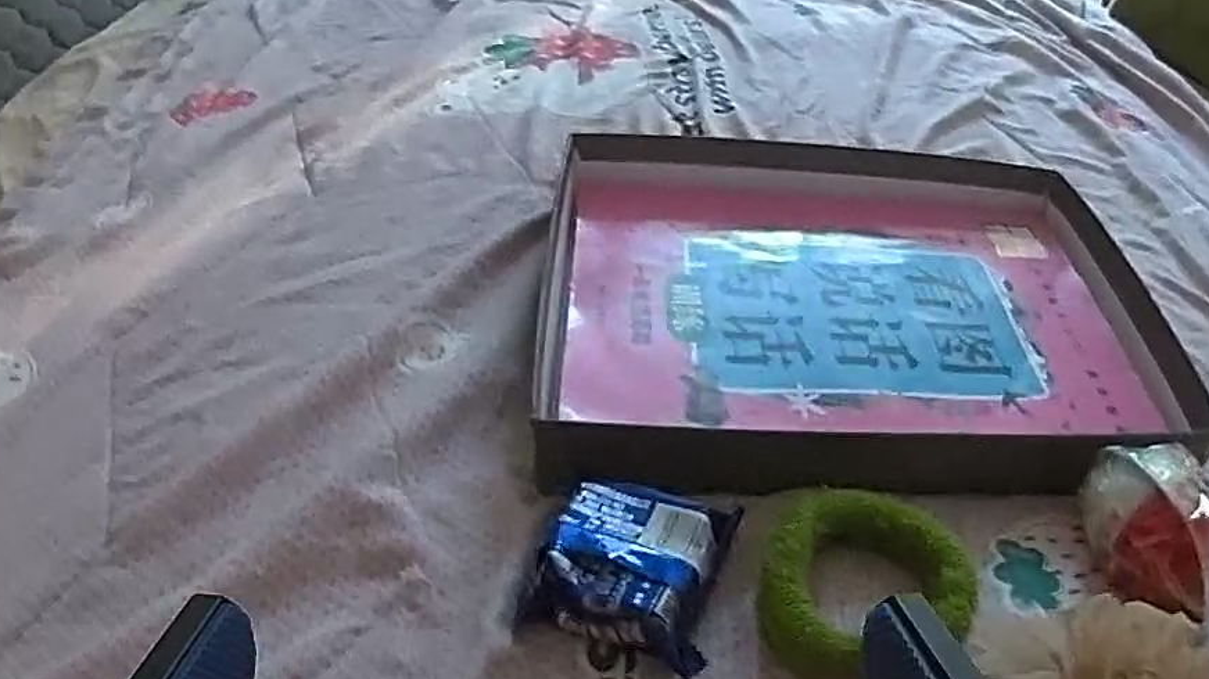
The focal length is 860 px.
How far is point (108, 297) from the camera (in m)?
0.398
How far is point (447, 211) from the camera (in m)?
0.460
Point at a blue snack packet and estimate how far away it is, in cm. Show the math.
Position in the image: (631, 556)
Opposite edges: (538, 550), (708, 592)
Apparent span = √((708 − 538)² + (592 − 550)²) = 175 px
Real span ≈ 5.6 cm
Distance = focal length × real span / apparent span = 860 × 5.6 / 175 = 27.5 cm
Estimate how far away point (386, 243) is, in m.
0.436
